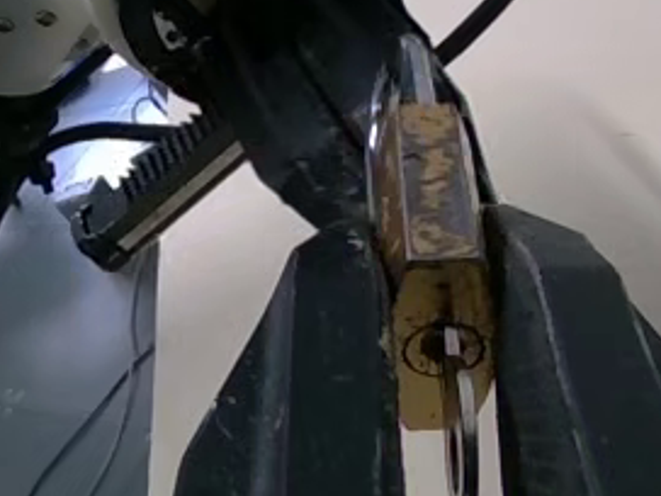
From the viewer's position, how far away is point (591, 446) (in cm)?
6.5

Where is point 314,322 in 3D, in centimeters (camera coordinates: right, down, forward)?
(-0.1, 0.6, 7.6)

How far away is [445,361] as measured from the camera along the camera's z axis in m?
0.090

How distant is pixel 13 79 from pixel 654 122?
0.220 meters

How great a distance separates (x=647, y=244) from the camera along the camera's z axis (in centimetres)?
30.4

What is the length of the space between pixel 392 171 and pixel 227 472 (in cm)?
4.2

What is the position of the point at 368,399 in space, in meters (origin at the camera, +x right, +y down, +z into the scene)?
(0.003, 0.011, 0.069)

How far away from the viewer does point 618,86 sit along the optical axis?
0.367 meters

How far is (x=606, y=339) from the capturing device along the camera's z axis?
72 millimetres

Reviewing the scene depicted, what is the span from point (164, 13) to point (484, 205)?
87 millimetres

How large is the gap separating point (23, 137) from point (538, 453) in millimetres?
256

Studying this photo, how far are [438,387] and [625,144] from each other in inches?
10.69

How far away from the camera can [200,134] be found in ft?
0.576

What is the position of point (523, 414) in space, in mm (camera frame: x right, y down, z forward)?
(15, 13, 75)

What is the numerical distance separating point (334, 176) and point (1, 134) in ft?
0.594

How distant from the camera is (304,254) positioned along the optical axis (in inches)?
3.44

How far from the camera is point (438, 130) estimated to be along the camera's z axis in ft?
0.336

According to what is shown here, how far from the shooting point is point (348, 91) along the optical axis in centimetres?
14.7
